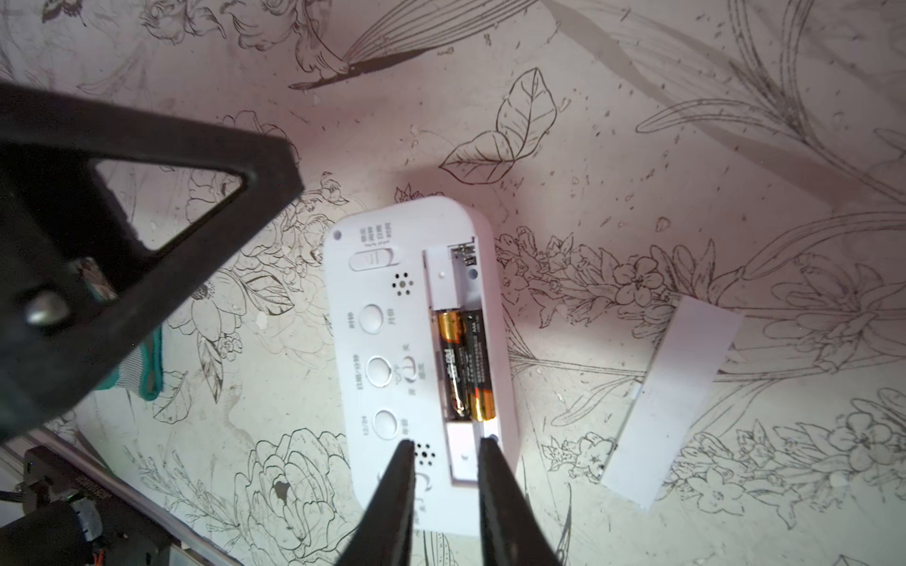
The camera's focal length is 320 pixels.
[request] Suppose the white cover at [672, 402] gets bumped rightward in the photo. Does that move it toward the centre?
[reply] no
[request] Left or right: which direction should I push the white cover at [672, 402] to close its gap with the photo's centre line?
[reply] left
